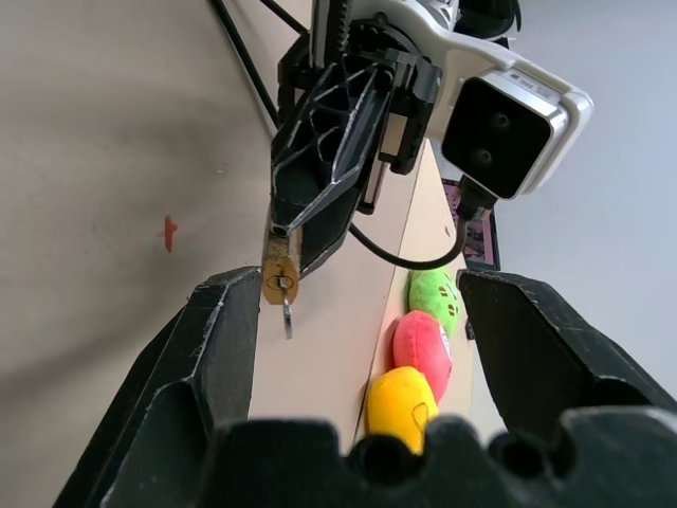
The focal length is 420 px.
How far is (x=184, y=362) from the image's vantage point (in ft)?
0.207

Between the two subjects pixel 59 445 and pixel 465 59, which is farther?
pixel 465 59

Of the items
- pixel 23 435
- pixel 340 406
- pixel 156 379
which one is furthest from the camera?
pixel 340 406

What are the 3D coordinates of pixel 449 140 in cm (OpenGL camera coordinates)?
(4.8, 4.7, -17.3)

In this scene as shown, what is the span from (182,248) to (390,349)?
0.249 meters

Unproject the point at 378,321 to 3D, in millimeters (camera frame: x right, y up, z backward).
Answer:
(41, -62, -381)

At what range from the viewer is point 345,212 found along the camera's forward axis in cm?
14.5

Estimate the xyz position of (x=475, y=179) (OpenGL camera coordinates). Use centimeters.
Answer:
(5.9, 3.1, -17.3)

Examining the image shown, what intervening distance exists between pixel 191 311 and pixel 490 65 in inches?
5.89

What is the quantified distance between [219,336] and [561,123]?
0.459 feet

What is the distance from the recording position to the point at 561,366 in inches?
2.59

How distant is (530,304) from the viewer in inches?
2.92

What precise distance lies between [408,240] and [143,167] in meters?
0.362

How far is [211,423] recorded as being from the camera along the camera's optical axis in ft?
0.213

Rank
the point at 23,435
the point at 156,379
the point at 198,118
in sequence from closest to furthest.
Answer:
the point at 156,379, the point at 23,435, the point at 198,118

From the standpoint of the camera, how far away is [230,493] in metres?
0.047

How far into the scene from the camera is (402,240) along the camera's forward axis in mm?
479

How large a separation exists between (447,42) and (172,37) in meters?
0.136

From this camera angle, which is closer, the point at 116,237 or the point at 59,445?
the point at 59,445

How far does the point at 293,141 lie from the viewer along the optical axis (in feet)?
0.374

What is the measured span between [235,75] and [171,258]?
0.125m

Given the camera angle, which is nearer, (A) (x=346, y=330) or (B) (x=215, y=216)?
(B) (x=215, y=216)

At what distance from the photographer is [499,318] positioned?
86 mm
